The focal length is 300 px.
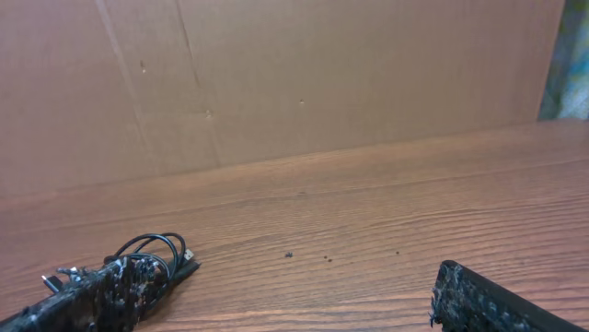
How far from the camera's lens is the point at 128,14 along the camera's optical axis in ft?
1.749

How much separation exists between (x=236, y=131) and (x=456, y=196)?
0.420 m

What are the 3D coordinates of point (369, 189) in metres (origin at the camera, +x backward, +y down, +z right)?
(-0.477, 0.040, 0.124)

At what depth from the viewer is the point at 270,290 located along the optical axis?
0.323m

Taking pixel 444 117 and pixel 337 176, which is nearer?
pixel 337 176

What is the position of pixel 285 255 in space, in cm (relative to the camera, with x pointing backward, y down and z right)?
(-36.9, 11.3, -0.8)

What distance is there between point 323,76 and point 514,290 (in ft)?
1.456

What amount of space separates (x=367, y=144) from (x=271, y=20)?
0.311m

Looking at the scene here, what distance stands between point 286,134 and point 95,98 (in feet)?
1.288

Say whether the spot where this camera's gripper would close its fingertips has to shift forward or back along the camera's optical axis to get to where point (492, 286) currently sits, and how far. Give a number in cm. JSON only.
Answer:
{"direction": "back", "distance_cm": 2.1}

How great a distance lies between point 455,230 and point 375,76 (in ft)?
1.095

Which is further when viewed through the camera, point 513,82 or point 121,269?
point 513,82

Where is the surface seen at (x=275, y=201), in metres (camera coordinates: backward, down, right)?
(-0.489, 0.060, -0.027)

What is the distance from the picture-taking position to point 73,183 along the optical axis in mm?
674

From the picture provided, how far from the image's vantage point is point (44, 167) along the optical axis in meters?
0.658

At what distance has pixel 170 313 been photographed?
0.317 metres

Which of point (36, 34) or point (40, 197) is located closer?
point (36, 34)

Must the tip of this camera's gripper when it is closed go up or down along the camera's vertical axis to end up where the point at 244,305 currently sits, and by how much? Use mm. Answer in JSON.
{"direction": "down", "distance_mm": 112}

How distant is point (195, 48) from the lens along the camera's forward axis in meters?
0.558

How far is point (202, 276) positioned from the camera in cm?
35.9

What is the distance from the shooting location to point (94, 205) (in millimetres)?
580

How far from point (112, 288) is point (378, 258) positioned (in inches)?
12.21

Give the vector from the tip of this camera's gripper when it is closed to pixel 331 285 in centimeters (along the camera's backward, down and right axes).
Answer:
(-22.2, 9.3, 4.2)

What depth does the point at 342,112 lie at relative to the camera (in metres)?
0.609

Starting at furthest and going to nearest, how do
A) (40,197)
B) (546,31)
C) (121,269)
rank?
(40,197)
(546,31)
(121,269)

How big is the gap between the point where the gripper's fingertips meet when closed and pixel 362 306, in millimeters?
229

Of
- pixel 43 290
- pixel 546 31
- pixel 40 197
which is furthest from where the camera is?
pixel 40 197
